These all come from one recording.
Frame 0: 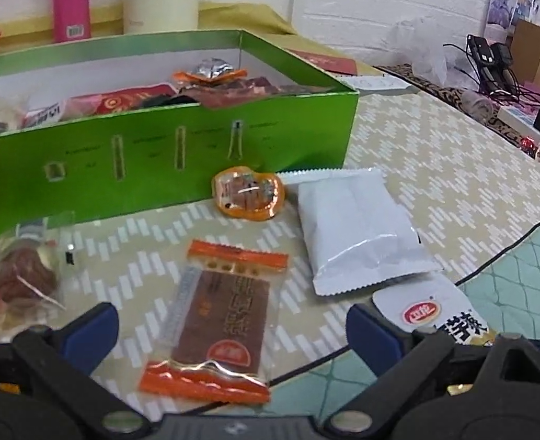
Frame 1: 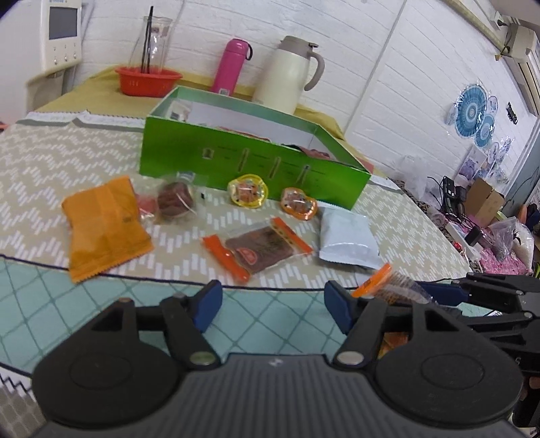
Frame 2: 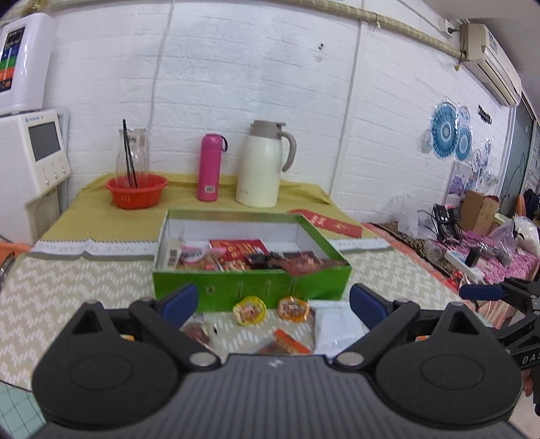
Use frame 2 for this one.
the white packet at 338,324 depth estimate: 306 millimeters.
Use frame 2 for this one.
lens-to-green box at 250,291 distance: 325 millimeters.
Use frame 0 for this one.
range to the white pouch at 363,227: 216 millimeters.
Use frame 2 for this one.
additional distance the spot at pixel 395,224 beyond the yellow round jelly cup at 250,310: 771 millimeters.
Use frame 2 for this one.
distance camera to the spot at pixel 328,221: 733 millimeters.
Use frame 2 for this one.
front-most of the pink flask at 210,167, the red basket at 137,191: The red basket.
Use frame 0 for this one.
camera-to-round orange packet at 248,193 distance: 245 millimeters.
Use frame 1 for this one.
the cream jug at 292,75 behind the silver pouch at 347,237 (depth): 343 millimeters.
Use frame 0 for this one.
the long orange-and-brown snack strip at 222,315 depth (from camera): 183 millimeters.
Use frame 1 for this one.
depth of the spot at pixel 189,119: 404 millimeters.
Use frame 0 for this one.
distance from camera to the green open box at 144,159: 217 millimeters.
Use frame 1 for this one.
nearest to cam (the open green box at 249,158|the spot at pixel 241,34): The open green box at 249,158.
